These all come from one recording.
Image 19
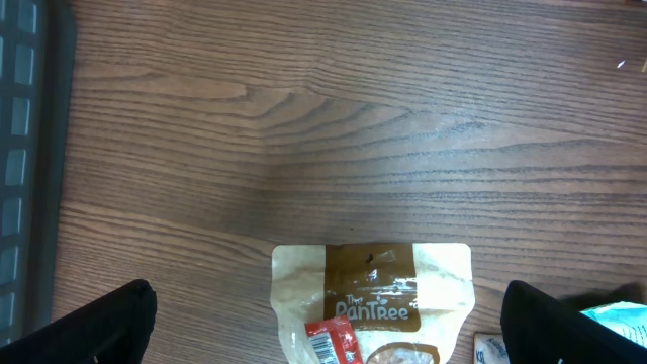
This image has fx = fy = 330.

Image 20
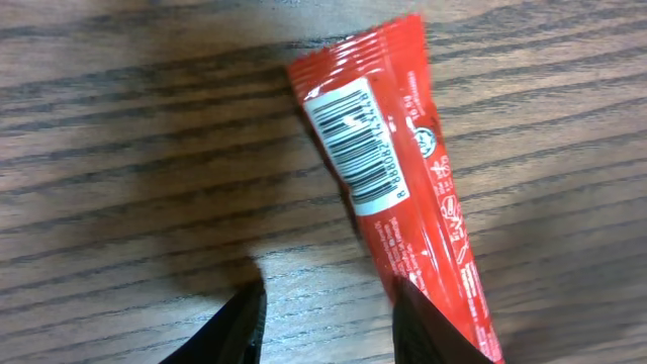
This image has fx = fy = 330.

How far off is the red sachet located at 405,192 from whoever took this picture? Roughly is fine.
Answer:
roughly 3 in
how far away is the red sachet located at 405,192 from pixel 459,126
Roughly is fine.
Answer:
roughly 1 in
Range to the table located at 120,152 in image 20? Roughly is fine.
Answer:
roughly 3 in
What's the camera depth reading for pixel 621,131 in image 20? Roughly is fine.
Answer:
roughly 4 in
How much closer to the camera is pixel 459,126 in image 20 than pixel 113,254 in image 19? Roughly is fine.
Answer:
8 in
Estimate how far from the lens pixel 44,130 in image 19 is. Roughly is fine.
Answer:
roughly 10 in
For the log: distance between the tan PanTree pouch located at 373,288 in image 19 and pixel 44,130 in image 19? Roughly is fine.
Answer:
roughly 11 in
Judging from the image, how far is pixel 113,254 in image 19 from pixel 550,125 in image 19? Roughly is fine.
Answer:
roughly 15 in
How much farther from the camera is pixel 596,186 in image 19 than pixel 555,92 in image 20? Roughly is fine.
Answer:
6 in
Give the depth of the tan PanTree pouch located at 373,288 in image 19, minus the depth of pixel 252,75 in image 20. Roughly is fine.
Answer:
7 in
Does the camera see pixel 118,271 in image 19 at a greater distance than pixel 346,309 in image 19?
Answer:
yes
